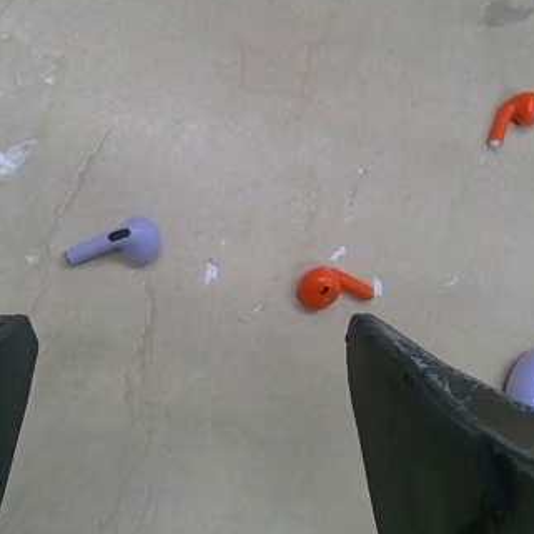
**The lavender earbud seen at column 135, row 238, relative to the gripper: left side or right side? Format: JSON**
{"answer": "left"}

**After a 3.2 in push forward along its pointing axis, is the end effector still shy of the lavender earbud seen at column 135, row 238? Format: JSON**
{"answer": false}

